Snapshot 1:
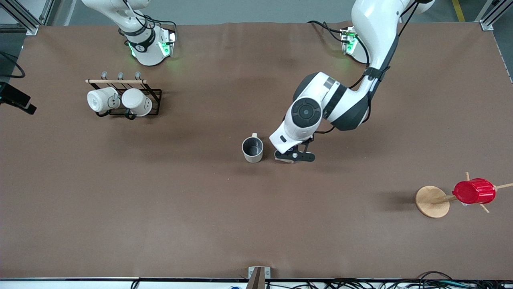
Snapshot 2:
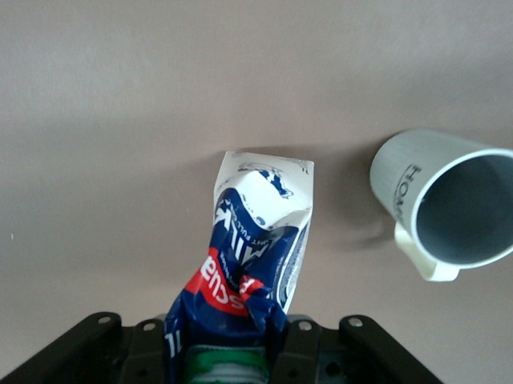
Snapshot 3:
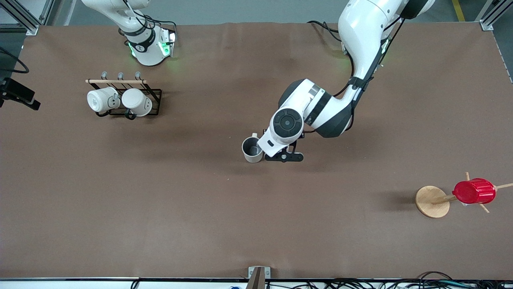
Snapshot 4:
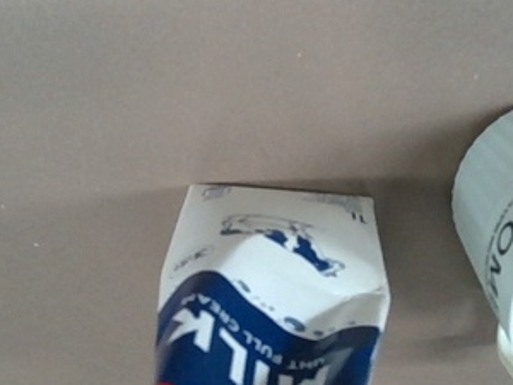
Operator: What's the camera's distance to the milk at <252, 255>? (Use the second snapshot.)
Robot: 128 millimeters
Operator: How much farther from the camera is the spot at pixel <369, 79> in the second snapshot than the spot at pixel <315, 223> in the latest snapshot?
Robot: 41 millimeters
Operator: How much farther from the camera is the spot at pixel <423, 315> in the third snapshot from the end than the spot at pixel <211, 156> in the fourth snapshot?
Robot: 77 millimeters
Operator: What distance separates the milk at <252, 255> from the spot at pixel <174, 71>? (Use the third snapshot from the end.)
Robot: 195 millimeters
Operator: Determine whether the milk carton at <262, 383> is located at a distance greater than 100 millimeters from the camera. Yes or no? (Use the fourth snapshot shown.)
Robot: yes
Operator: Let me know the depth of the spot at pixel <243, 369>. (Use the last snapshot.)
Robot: 142 millimeters
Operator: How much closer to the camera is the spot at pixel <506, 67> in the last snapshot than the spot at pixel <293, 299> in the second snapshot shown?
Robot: 91 millimeters
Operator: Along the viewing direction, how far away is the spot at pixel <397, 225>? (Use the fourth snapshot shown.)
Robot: 271 millimeters
